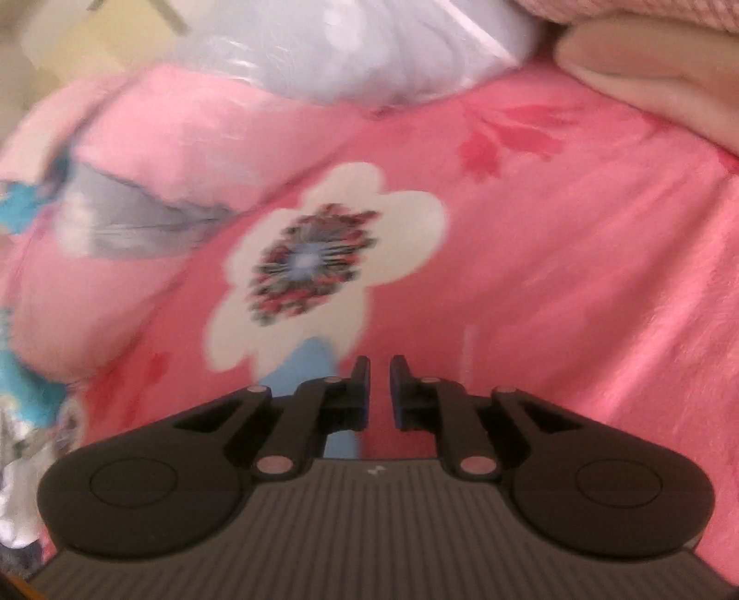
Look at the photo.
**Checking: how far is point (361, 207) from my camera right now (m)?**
around 0.293 m

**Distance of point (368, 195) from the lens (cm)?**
around 29.9 cm

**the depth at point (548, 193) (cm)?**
around 19.6 cm

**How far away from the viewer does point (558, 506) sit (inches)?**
around 1.6 in

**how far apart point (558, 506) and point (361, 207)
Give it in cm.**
around 27.4 cm

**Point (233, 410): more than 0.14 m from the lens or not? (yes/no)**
no

